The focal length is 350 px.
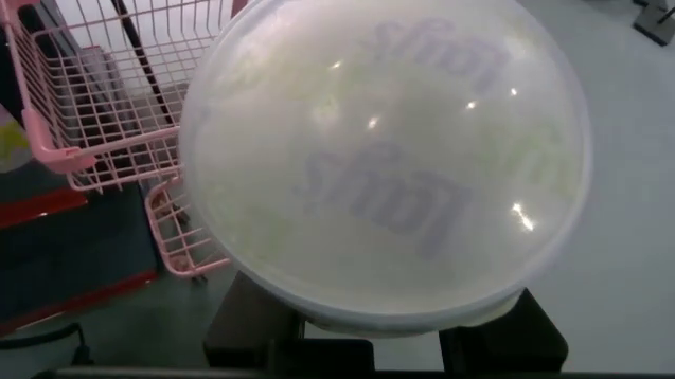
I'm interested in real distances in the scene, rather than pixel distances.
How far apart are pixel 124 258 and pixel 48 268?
6.91 inches

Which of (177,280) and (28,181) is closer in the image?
(28,181)

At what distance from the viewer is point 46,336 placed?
896 mm

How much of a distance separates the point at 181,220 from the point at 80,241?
254 mm

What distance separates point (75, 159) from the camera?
1.252 ft

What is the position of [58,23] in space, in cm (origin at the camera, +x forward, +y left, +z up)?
(55.2, 44.8, 26.7)

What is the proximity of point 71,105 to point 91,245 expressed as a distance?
0.57 m

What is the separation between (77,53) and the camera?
0.58 metres

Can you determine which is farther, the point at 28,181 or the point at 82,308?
the point at 82,308

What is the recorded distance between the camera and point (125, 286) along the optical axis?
0.92 metres

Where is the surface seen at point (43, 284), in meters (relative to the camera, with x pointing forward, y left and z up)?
(0.865, 0.741, -0.239)

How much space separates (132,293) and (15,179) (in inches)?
20.57

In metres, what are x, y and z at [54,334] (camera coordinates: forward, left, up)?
(0.903, 0.745, -0.381)

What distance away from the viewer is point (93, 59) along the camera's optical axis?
2.012 feet

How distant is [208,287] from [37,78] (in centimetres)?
71.7

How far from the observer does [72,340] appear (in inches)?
35.77

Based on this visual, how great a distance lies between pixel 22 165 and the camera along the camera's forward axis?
0.57 m

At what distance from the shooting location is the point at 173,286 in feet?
3.30

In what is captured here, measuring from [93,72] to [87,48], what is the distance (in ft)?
0.20

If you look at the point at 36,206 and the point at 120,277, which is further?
the point at 120,277

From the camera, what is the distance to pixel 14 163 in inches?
22.20
